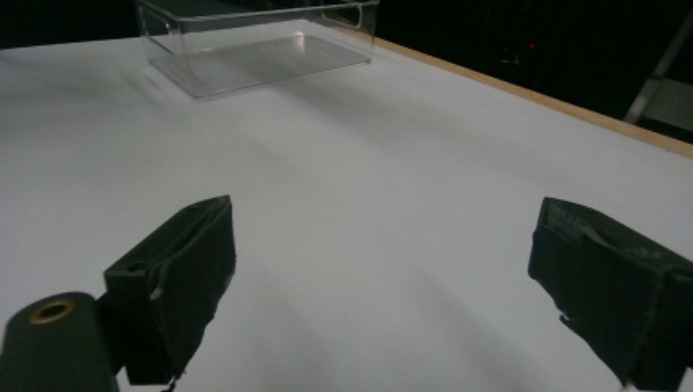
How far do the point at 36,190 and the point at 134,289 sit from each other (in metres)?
0.253

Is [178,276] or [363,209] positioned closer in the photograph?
[178,276]

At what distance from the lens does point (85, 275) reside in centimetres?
18.7

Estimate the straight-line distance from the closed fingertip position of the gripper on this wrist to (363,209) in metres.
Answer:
0.127

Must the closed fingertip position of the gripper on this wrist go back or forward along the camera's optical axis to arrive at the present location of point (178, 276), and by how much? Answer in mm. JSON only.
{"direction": "back", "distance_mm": 46}

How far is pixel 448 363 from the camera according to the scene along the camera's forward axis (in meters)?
0.158

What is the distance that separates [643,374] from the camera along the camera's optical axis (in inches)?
2.56

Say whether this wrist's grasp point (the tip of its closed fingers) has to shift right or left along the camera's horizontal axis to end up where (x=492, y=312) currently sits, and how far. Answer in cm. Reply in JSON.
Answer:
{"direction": "right", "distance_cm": 6.6}

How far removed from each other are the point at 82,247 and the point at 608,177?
379 millimetres

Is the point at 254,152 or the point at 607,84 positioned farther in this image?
the point at 607,84

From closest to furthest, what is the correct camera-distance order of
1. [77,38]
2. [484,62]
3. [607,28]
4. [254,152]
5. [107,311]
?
[107,311] < [254,152] < [77,38] < [607,28] < [484,62]

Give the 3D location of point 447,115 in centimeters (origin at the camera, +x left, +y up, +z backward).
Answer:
(-10.4, 8.3, -36.7)

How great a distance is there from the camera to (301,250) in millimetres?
207

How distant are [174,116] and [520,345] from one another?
32.8 cm

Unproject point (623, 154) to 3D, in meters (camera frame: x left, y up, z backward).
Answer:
(-0.254, 0.038, -0.322)

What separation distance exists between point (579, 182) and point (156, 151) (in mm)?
339

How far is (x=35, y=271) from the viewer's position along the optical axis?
0.188 meters

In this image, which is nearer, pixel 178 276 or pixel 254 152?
pixel 178 276

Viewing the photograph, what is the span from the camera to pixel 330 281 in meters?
0.190

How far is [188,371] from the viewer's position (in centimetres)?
15.0

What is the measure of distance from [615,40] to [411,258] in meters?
1.335

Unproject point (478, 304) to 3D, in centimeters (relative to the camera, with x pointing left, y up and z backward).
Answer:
(-6.8, -5.6, -18.3)

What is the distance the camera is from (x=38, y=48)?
473mm

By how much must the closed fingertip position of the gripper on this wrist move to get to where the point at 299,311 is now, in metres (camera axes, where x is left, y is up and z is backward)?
(0.031, -0.050, -0.063)

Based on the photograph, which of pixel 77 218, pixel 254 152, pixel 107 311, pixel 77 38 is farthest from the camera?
pixel 77 38

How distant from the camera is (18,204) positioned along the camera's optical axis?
22.9 centimetres
